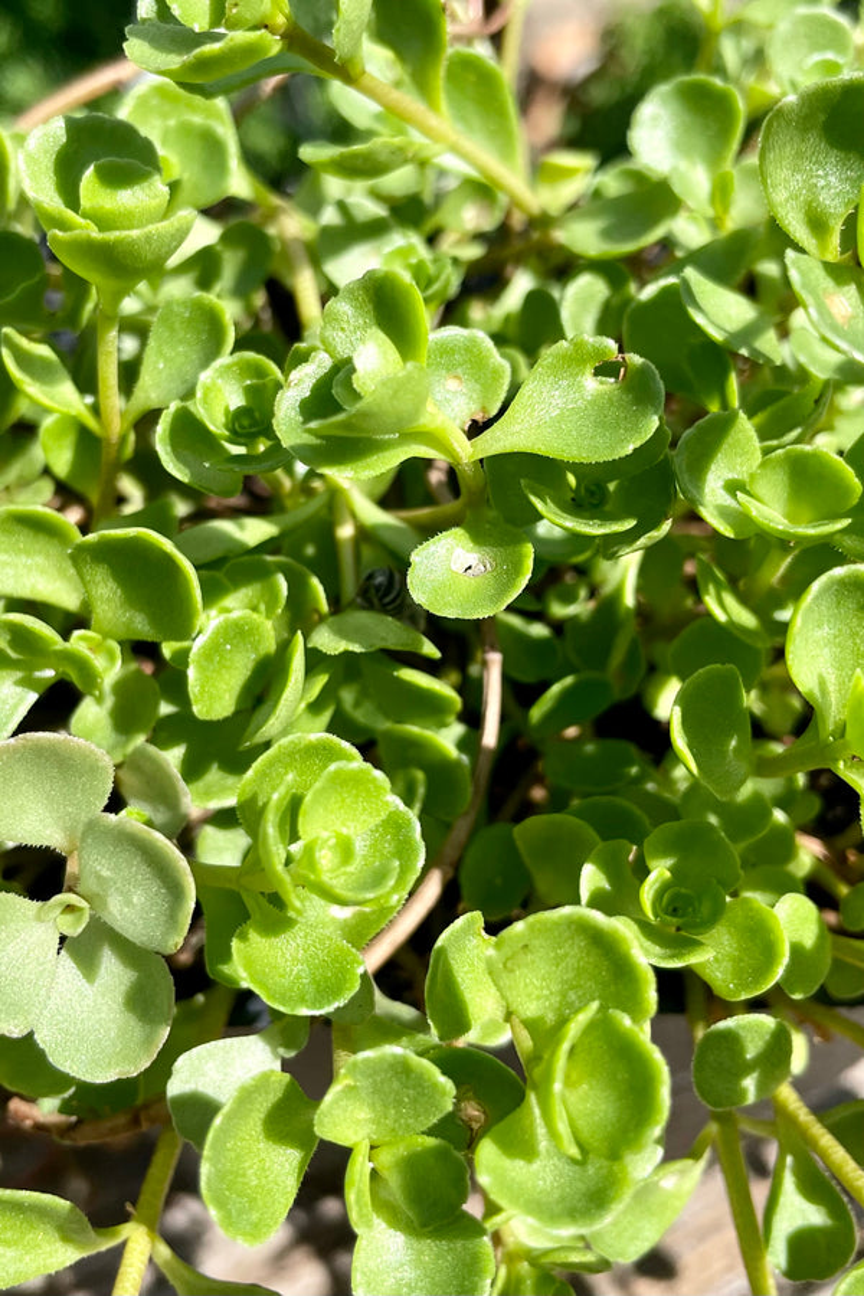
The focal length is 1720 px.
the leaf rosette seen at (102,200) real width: 1.9 centimeters
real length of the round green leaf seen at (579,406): 2.0 centimeters
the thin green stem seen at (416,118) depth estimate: 20.2 centimeters
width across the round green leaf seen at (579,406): 1.3 centimeters
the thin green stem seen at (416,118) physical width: 0.3 centimeters
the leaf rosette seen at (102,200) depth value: 18.1 centimeters
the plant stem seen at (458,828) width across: 0.2 centimeters
